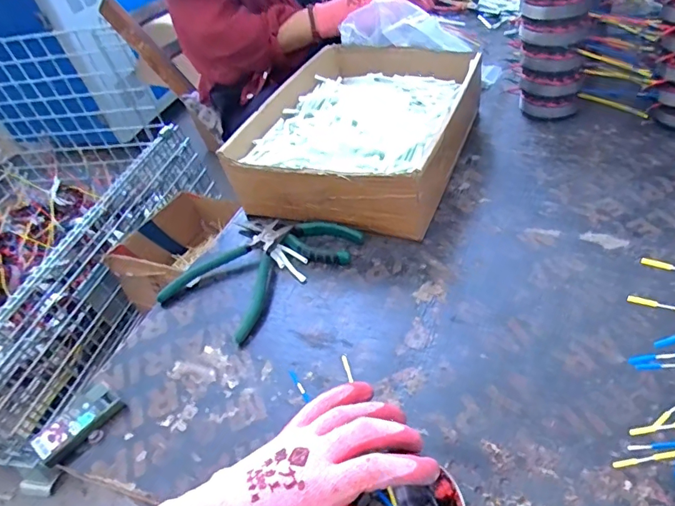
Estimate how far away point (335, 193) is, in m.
0.596
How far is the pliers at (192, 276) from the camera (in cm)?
50.5
